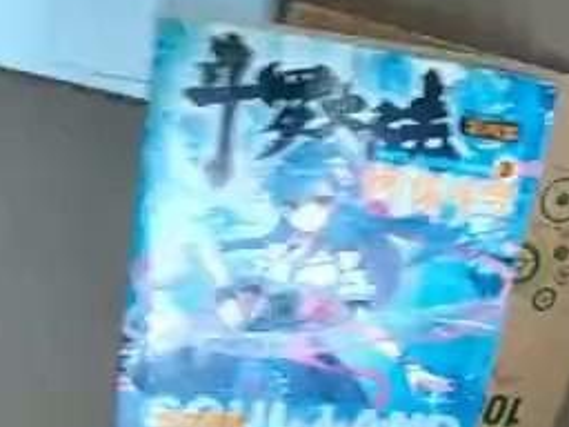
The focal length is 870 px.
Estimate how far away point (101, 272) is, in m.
0.335
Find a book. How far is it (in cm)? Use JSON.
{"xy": [334, 290], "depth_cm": 32.8}
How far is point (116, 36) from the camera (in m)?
0.307
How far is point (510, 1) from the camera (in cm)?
34.9
